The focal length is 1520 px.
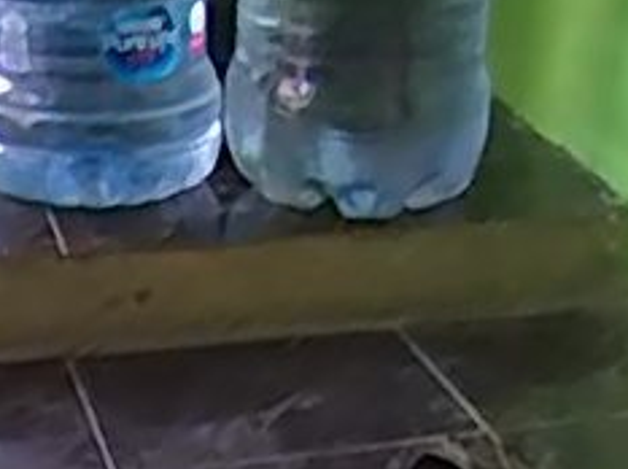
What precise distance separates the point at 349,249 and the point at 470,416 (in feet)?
0.552

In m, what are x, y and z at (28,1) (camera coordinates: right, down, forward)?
(-0.234, -0.191, 1.229)

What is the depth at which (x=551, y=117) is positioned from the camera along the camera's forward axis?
141.4 centimetres

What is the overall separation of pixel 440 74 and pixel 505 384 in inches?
10.25

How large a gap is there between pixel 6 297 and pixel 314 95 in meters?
0.301

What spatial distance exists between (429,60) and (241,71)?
0.165m

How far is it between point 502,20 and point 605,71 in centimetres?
14.5

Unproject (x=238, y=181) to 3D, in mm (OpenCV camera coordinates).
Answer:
(-67, -47, 1350)

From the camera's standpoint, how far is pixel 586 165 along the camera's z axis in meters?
1.385

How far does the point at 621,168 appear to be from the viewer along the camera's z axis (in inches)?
53.03

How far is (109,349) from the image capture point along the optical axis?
1.196m

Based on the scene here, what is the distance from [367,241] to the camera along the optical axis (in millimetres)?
1260

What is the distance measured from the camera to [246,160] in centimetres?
131.0

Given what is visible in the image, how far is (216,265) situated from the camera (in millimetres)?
1197

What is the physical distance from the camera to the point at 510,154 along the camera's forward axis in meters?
1.450

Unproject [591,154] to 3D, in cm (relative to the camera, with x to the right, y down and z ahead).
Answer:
(25.0, -7.2, 137.6)

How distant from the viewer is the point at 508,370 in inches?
46.55

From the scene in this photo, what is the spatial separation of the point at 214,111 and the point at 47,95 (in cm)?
14.8
